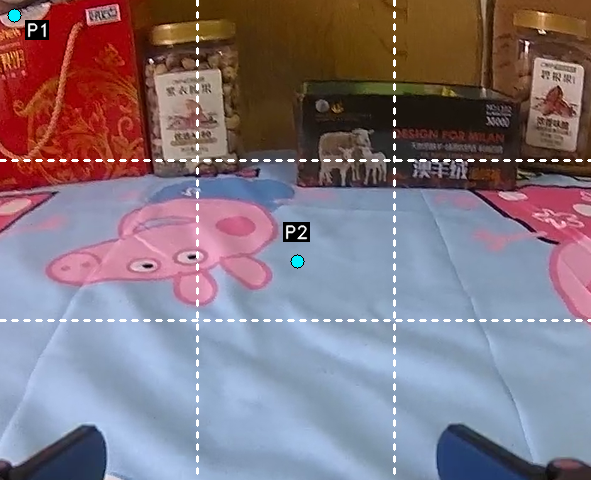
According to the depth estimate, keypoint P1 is 44.9cm from the camera.
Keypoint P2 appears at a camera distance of 34.2cm.
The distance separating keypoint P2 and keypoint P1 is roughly 39.1cm.
